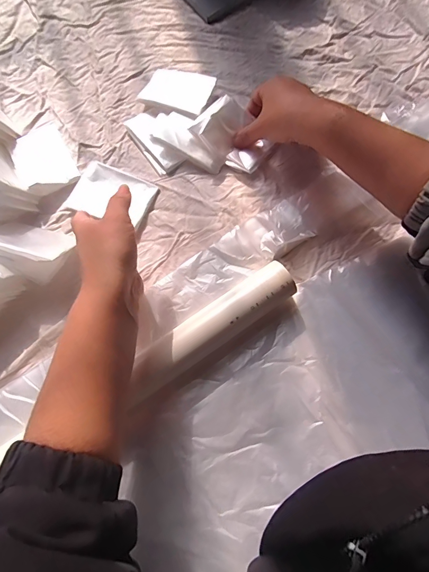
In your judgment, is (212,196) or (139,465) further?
(212,196)

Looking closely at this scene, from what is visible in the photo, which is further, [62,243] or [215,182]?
[215,182]

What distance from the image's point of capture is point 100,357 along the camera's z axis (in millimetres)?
247

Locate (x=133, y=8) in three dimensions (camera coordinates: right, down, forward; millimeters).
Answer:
(-114, -390, 493)

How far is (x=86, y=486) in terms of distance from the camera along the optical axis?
0.211 meters

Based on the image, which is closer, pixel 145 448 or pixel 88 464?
pixel 88 464

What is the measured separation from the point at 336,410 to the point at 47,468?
0.833 feet

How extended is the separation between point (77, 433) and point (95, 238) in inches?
5.74

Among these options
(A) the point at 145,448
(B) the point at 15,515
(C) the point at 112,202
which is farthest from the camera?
(A) the point at 145,448

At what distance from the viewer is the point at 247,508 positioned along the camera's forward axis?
318mm

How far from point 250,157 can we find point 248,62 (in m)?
0.144

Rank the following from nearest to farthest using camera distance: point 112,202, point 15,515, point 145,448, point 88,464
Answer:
point 15,515
point 88,464
point 112,202
point 145,448

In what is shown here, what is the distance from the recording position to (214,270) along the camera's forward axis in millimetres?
374

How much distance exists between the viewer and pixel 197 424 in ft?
1.099

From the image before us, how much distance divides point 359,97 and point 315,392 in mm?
364

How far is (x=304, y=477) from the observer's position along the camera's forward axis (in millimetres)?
327

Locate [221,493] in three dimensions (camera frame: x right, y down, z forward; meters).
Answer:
(0.006, 0.190, 0.321)

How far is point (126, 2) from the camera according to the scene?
496 mm

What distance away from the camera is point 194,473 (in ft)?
1.069

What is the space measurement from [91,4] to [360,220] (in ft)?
1.568

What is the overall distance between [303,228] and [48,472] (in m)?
0.313

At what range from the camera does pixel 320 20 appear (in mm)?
475

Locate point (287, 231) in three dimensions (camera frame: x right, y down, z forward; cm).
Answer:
(7.8, -5.8, 37.4)
